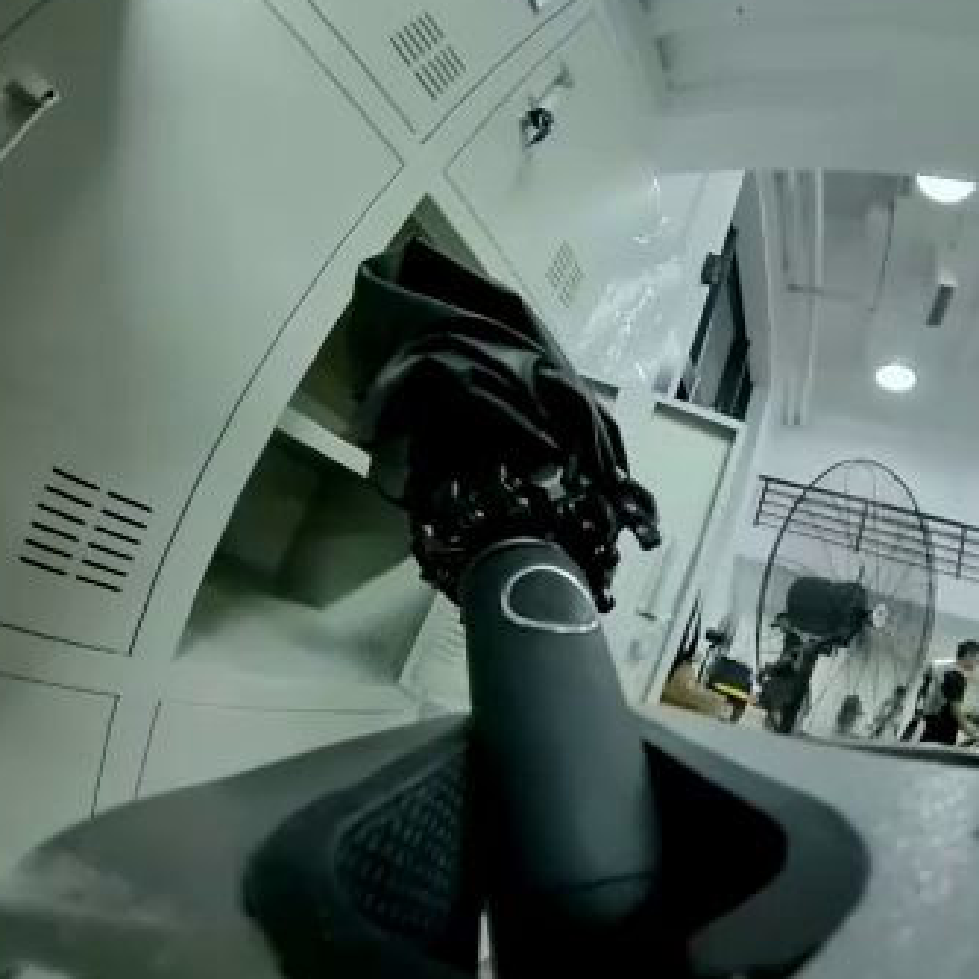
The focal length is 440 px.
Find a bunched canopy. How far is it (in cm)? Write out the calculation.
Position in the image: (496, 441)
Edges: (378, 492), (584, 386)
Size in the image = sqrt((584 - 378)**2 + (492 - 386)**2) = 232 px
Physical size ~ 6.5 cm
Depth = focal length * physical size / size in the image = 440 * 6.5 / 232 = 12.3 cm
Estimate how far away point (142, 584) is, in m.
0.228
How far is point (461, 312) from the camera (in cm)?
11.9
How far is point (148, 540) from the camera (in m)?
0.229
